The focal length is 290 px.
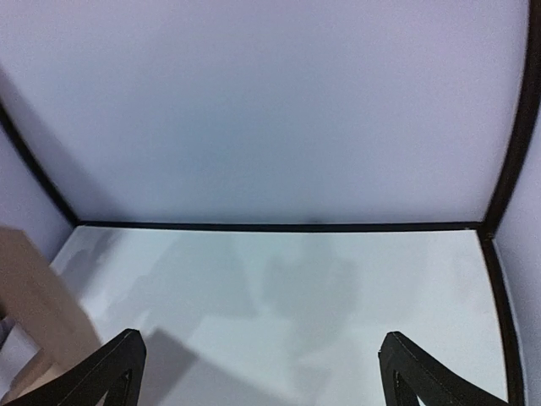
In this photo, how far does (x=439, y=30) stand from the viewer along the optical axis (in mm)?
296

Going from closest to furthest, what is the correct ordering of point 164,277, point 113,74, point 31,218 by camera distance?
point 113,74
point 164,277
point 31,218

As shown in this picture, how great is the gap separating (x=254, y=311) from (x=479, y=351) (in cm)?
38.4

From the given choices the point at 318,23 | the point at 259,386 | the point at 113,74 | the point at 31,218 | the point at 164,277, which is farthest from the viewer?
the point at 31,218

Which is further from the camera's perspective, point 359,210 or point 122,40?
point 359,210

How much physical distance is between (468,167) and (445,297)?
0.230 m

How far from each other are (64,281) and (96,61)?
1.871 ft

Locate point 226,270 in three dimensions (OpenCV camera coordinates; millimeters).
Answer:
(-72, 132, 563)

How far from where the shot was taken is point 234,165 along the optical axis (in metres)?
0.553

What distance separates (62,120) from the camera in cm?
57.2

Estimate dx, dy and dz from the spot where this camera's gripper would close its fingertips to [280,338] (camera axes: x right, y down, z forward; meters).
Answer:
(0.027, 0.166, 0.339)

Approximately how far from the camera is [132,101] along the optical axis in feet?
1.635

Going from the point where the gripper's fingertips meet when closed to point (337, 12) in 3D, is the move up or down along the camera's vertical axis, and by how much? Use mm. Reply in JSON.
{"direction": "up", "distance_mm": 309}

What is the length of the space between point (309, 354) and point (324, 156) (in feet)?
1.081

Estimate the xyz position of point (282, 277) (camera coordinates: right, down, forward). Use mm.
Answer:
(37, 136, 524)

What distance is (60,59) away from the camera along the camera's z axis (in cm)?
45.3

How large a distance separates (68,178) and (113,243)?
0.831 ft

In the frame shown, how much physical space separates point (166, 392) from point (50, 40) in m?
0.709

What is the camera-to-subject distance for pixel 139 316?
0.518 meters

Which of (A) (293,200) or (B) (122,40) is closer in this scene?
(B) (122,40)

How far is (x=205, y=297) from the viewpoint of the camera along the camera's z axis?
525 millimetres

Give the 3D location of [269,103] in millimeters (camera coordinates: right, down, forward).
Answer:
(10, -160, 446)

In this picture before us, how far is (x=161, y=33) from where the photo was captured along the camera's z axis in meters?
0.392

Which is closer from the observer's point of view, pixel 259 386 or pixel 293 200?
pixel 259 386

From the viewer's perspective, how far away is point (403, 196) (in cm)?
50.8

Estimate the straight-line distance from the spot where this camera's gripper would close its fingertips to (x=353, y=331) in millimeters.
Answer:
379

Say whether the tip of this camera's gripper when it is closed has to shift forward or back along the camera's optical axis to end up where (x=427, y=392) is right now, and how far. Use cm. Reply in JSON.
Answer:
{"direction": "back", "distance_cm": 3.4}
